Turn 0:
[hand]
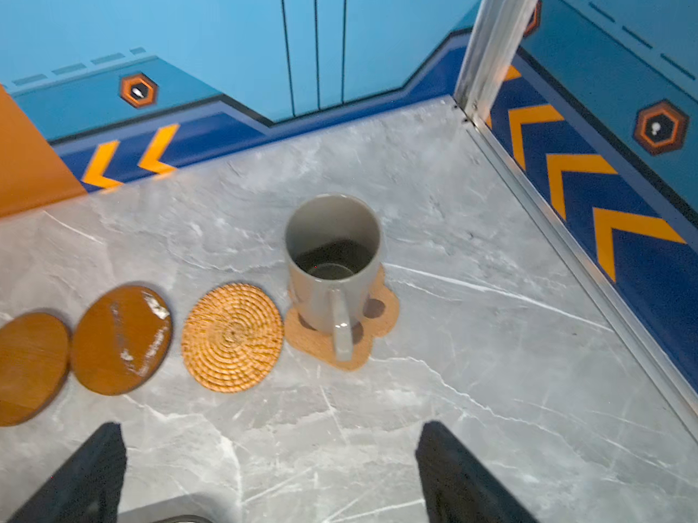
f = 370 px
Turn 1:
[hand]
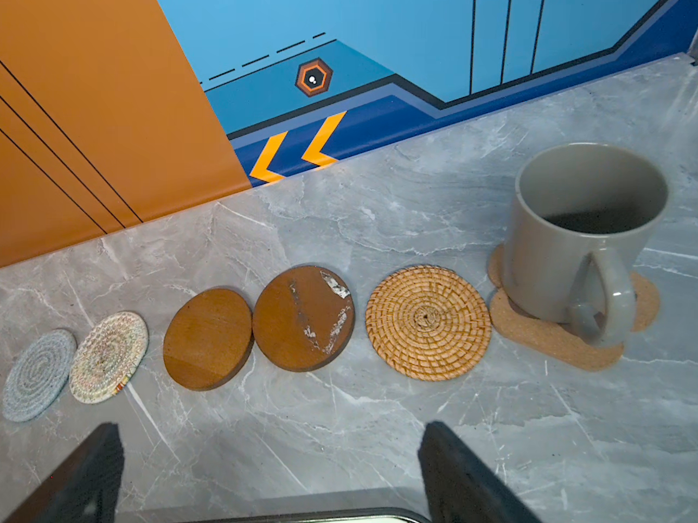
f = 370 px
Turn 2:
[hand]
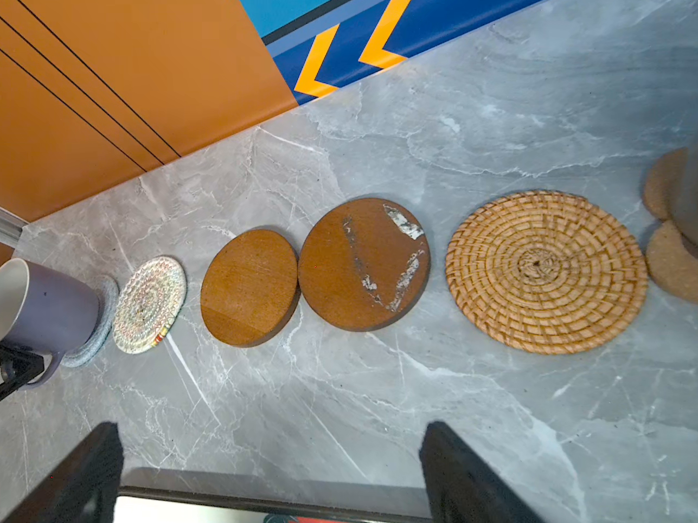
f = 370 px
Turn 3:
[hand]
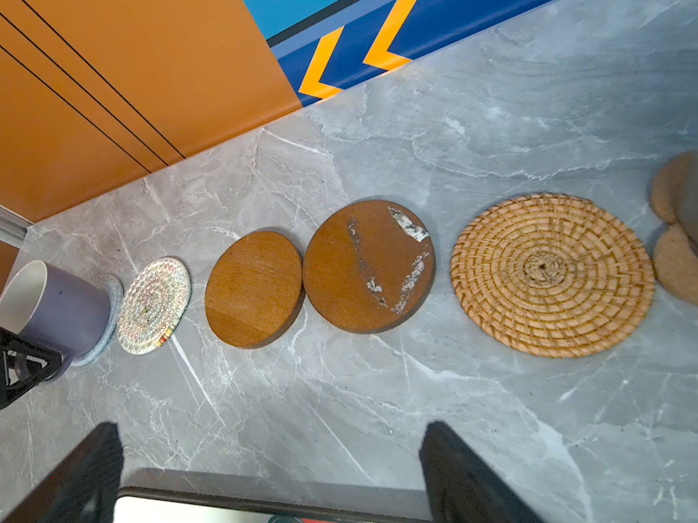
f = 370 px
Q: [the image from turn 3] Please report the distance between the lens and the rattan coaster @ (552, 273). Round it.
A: About 27 cm.
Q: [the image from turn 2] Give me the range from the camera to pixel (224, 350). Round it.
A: Roughly 33 cm from the viewpoint.
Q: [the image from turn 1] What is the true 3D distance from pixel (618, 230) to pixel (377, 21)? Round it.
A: I get 30 cm.
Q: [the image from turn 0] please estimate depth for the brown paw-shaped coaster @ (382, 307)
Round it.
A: 39 cm from the camera.
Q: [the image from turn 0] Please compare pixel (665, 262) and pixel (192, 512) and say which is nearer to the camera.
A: Pretty sure it's pixel (192, 512).
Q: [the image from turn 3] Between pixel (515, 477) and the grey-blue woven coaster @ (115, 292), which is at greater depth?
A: The grey-blue woven coaster @ (115, 292), I'd say.
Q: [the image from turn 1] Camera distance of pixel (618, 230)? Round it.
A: That's 32 cm.
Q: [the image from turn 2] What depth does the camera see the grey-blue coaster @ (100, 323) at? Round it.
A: Roughly 39 cm from the viewpoint.
